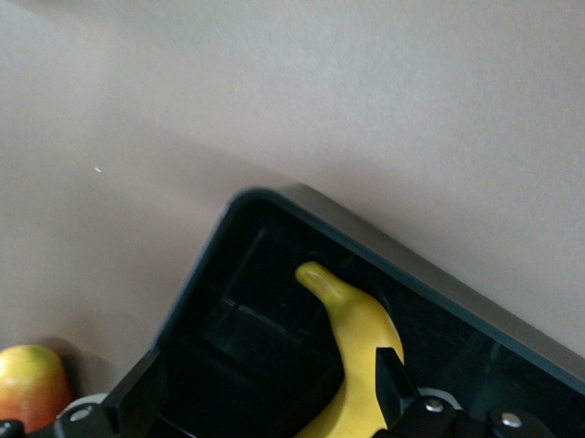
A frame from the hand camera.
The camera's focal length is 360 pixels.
> I want to know how far point 324,314 is from the camera. Give it in cm.
23.7
> Would you say point 163,346 lies more than 50 cm from where the camera is?
no
> What depth does the camera see point 246,101 at in cm?
21.5
> How much distance separates the camera from point 498,22 in cm?
18.7
> Find the depth of point 308,133. Give it in cm.
21.4
> depth of point 501,108
Give it in cm.
19.7
